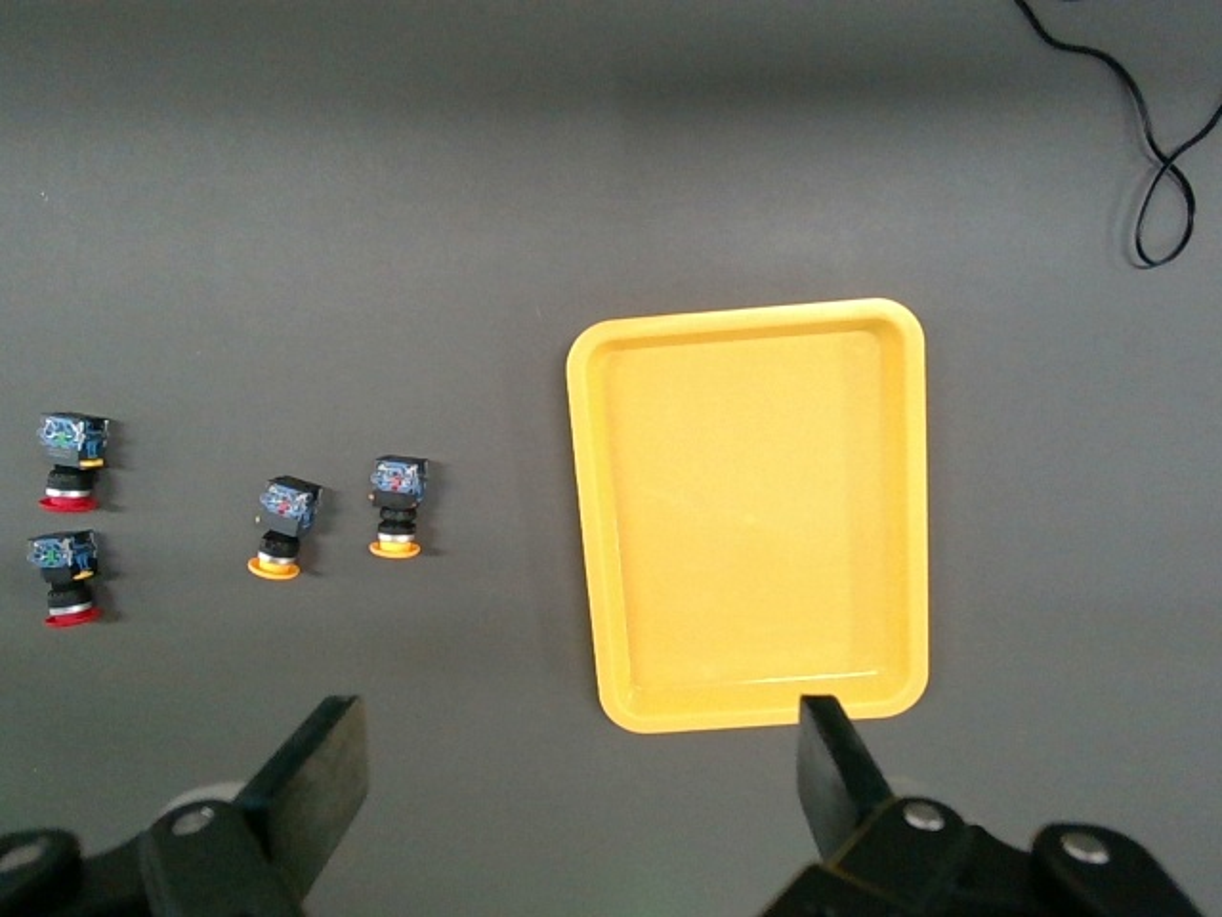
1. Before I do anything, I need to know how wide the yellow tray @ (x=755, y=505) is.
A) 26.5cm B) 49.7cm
A)
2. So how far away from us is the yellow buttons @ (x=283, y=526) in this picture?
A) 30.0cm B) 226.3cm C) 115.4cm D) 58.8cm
D)
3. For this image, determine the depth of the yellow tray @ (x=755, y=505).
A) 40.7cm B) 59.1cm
B)
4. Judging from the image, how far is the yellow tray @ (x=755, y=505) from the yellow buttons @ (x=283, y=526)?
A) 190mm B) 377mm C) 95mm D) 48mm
B)
